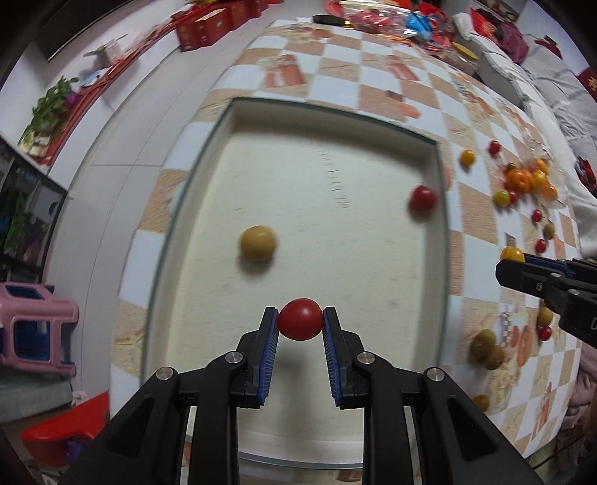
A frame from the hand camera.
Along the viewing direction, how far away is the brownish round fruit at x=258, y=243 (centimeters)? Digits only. 15.4
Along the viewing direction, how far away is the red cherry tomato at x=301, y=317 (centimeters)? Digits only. 11.0
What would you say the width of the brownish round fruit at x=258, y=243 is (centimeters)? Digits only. 2.6
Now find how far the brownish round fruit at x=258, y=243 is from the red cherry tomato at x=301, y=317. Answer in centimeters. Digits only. 6.5
